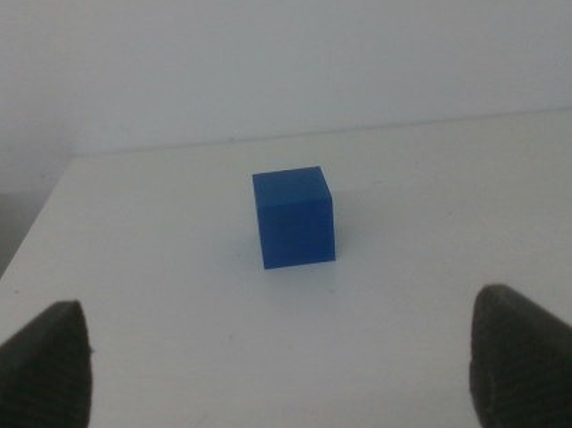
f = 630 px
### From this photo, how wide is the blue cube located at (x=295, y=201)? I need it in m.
Just about 0.049 m.

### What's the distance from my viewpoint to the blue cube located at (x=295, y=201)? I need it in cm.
Around 41.3 cm.

